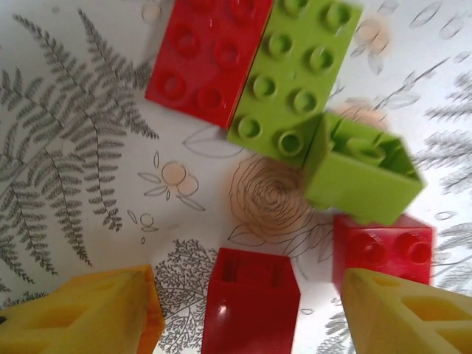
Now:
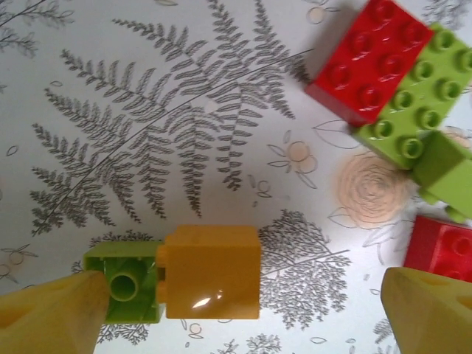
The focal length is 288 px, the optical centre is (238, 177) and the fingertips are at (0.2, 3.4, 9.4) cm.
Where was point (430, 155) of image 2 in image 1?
[315, 147]
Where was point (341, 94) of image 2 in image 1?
[182, 104]
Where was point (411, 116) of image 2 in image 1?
[283, 104]
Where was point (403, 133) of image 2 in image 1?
[277, 127]
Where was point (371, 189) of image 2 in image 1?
[269, 197]
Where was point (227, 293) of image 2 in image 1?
out of view
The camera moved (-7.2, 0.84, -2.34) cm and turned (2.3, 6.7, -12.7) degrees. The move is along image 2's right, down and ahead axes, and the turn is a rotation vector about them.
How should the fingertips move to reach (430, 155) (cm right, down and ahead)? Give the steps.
Same point in image 1: (315, 147)
Lens distortion: small
With the camera's turn undone = (315, 147) rotated by (-2.3, -6.7, 12.7) degrees = (283, 173)
Parallax in x = 283 - 430 = -147 px
Pixels from centre = 283 - 238 = 45 px
Depth = (focal length * move right - pixels from centre * move ahead) / parallax = (288 * (-7.2) - 45 * (-2.34)) / (-147) = (-2073.6 - (-105.3)) / (-147) = -1968.3 / (-147) = 13.4 cm
Right of the camera = (x - centre x) * depth / focal length = (430 - 238) * 13.4 / 288 = 8.9 cm
Down from the camera = (y - centre y) * depth / focal length = (155 - 177) * 13.4 / 288 = -1.0 cm
From the fingertips = (right, down, depth) - fingertips = (8.9, -1.0, 13.4) - (0.2, 3.4, 9.4) = (8.7, -4.4, 4.0) cm
Between the fingers? no
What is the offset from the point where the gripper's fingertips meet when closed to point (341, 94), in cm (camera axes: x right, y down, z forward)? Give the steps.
Same point in image 1: (182, 104)
Lens distortion: small
With the camera's turn undone = (182, 104) rotated by (-2.3, -6.7, 12.7) degrees = (164, 100)
Parallax in x = 164 - 341 = -177 px
Pixels from centre = 164 - 238 = -74 px
Depth = (focal length * move right - pixels from centre * move ahead) / parallax = (288 * (-7.2) - (-74) * (-2.34)) / (-177) = (-2073.6 - 173.16) / (-177) = -2246.76 / (-177) = 12.7 cm
Right of the camera = (x - centre x) * depth / focal length = (341 - 238) * 12.7 / 288 = 4.5 cm
Down from the camera = (y - centre y) * depth / focal length = (94 - 177) * 12.7 / 288 = -3.7 cm
From the fingertips = (right, down, depth) - fingertips = (4.5, -3.7, 12.7) - (0.2, 3.4, 9.4) = (4.3, -7.1, 3.3) cm
Between the fingers? no
